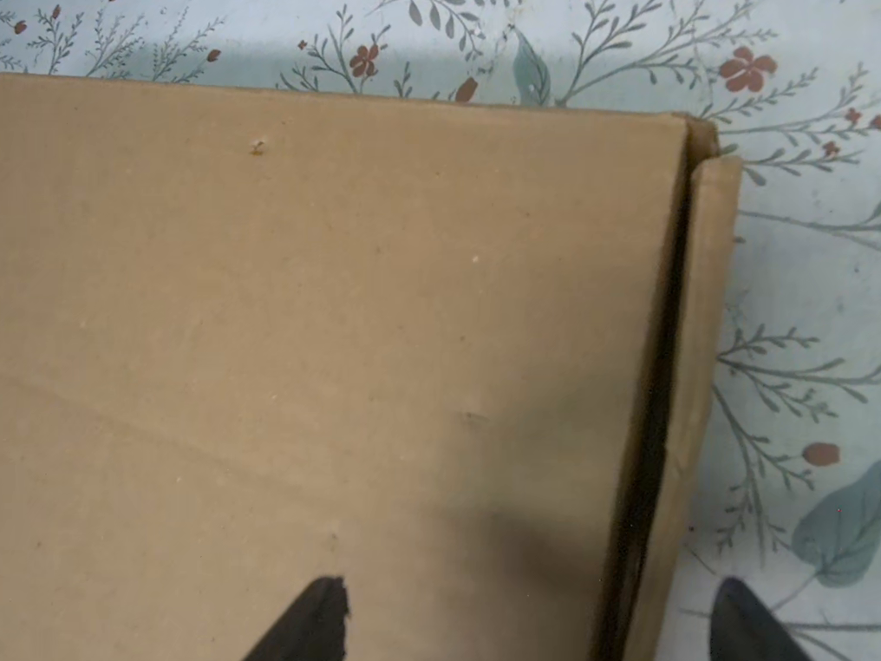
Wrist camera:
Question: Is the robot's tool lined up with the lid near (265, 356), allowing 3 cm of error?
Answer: no

